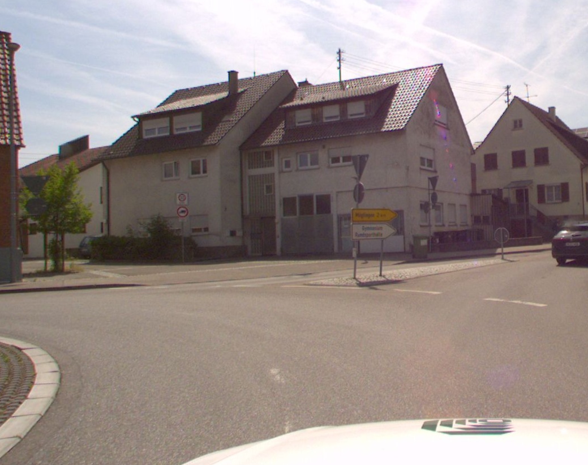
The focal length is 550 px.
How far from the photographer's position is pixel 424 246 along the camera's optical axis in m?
24.0

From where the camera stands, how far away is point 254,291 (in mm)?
14637

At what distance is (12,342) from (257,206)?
25.4m

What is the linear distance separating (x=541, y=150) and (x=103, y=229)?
94.1 ft

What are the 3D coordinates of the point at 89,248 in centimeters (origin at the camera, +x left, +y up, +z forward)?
(1175, -90, 3919)

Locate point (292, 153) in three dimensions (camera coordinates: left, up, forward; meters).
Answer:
(-0.20, 4.39, 32.00)

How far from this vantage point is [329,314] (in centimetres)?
975

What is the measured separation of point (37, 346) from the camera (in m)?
8.11

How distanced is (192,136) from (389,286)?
75.0 ft

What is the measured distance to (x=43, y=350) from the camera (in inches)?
309

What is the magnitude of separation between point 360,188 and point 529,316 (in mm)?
21156

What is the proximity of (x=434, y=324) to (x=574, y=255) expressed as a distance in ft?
34.6

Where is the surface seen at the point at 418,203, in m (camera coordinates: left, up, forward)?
(-6.58, 1.47, 28.41)

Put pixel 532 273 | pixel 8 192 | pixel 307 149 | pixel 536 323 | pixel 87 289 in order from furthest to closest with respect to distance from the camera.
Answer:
pixel 307 149
pixel 8 192
pixel 87 289
pixel 532 273
pixel 536 323

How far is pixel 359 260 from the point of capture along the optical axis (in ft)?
81.7

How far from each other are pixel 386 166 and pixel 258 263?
7.83 meters

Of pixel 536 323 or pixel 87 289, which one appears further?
pixel 87 289

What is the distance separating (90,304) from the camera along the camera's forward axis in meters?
13.3

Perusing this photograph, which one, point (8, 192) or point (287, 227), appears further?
point (287, 227)

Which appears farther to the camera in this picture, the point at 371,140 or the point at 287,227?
the point at 287,227

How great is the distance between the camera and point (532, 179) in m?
36.2

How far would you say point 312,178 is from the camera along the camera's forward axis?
31.2 metres

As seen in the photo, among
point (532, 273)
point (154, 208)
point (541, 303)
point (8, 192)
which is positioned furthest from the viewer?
point (154, 208)
